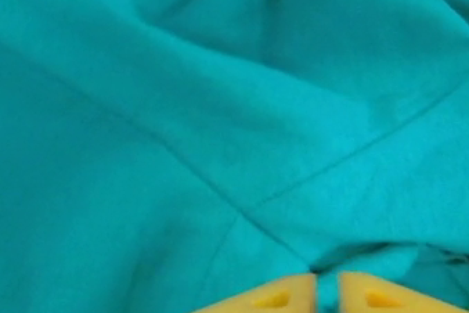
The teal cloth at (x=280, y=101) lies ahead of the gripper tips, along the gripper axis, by 5.3 cm.
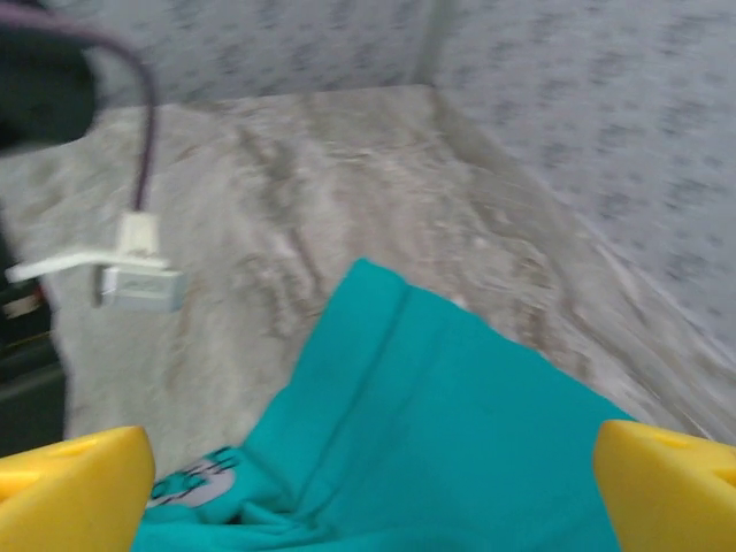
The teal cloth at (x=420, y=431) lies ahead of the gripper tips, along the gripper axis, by 20.4 cm.
